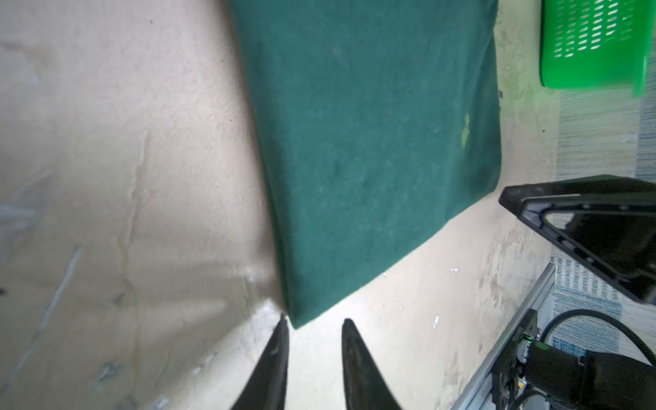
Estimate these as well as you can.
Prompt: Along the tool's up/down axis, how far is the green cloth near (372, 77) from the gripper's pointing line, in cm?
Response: up by 9

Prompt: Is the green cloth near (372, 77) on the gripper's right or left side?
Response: right

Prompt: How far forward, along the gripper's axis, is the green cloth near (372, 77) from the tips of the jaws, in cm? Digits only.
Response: 7

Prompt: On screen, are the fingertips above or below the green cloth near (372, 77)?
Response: below

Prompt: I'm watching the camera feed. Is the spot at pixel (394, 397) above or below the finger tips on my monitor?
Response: below

